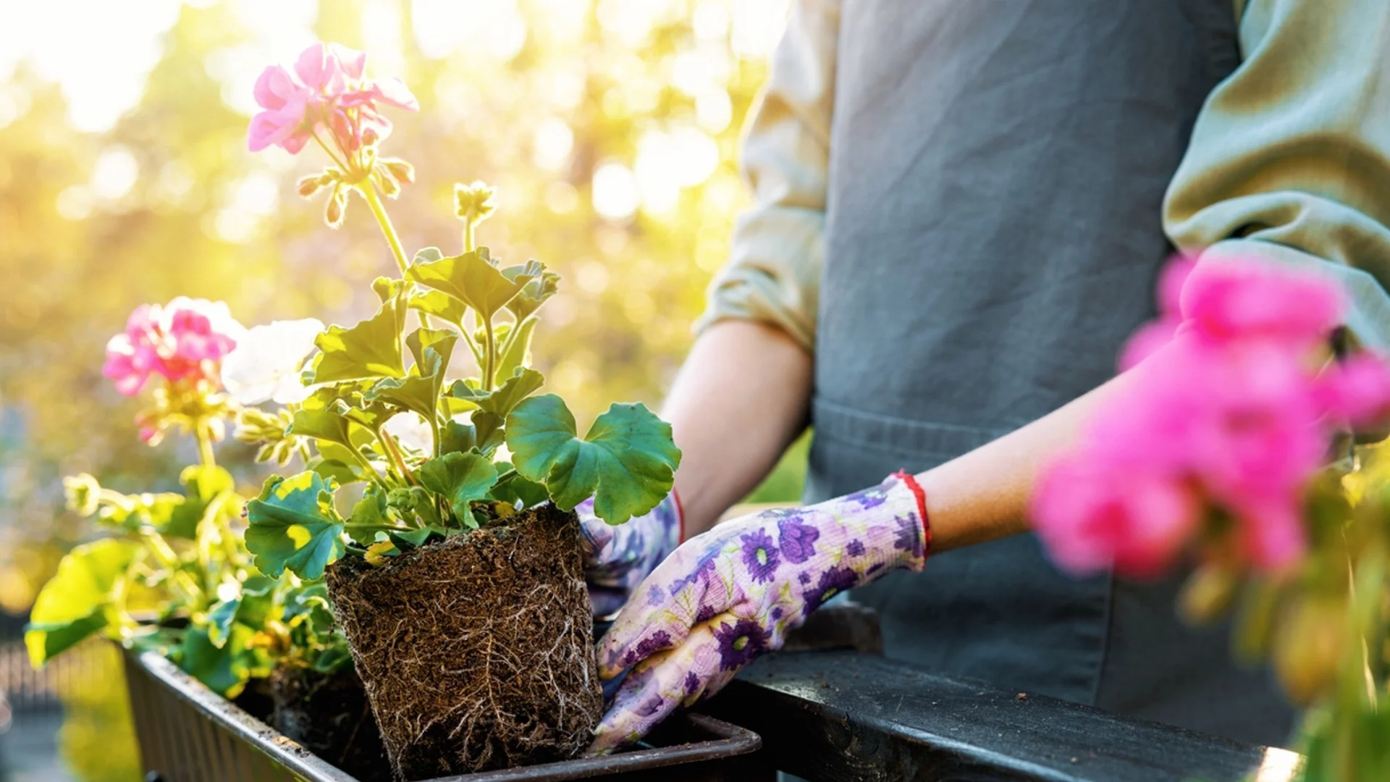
How far off is the red glove cuff at pixel (921, 508) from whoever took this picture in centimeters?
Close to 89.6 cm.

What is the true 3D distance from the geranium plant at pixel (442, 466) to the red glove cuff at pixel (921, 508) in centimeters?
My estimate is 26.4 cm.

Which is nearest the camera out of the exposed root ball and the spot at pixel (1212, 661)?
The exposed root ball is closest.

How far away does the floral gardening glove at pixel (748, 596) sit from the point where this was shot in centimeters?
The floral gardening glove at pixel (748, 596) sits about 82.5 cm away.

Distance from the exposed root ball at pixel (476, 647) to the floral gardening glove at pixel (748, 596) in centimeters?
Somewhere around 13.7 cm.

